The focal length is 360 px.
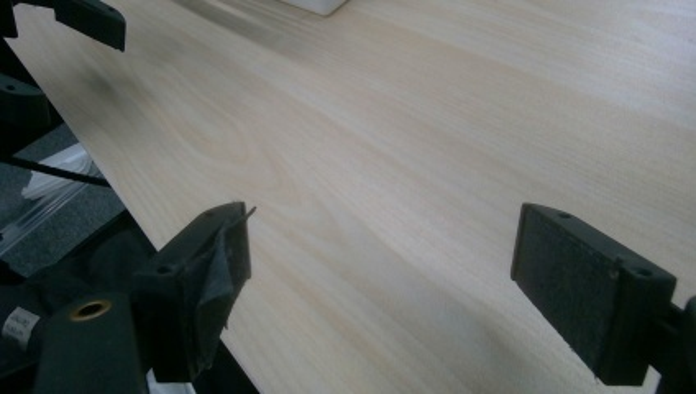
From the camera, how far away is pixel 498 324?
124 mm

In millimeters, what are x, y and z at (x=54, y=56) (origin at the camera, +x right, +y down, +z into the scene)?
(-259, -125, 314)

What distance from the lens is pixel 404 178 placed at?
165mm

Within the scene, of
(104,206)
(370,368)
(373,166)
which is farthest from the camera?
(104,206)

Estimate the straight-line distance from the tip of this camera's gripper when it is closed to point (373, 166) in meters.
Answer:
0.064

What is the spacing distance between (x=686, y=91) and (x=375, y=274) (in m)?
0.157

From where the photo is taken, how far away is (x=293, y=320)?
0.467ft

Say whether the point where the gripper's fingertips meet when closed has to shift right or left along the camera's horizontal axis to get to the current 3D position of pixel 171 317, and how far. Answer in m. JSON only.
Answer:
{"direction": "left", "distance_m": 0.040}

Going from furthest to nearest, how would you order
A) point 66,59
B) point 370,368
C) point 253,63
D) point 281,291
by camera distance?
point 66,59
point 253,63
point 281,291
point 370,368

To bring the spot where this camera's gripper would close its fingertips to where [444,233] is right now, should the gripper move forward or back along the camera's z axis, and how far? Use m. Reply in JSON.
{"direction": "forward", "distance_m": 0.034}

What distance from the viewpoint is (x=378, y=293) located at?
0.459 feet

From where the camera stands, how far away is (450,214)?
15.0 cm

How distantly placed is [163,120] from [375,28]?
0.488 ft

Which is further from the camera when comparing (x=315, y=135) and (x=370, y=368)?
(x=315, y=135)

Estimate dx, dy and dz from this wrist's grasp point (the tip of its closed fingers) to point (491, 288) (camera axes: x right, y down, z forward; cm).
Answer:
(4.4, 2.7, 1.9)

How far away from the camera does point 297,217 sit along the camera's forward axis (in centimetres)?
16.7

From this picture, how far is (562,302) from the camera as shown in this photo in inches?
3.17

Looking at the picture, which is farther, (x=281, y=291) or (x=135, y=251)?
(x=135, y=251)

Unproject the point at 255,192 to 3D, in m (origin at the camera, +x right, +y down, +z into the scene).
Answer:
(-0.047, -0.002, 0.181)

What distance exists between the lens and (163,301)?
0.206 feet

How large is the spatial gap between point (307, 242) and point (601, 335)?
0.113m

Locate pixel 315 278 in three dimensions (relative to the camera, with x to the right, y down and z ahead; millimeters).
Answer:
(-13, 34, 149)

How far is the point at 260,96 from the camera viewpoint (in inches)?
8.64

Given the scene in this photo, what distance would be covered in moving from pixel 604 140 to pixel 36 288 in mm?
409

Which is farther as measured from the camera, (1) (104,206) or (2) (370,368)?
(1) (104,206)

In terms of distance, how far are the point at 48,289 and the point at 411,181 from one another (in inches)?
12.52

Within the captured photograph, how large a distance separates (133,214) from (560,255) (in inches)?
7.87
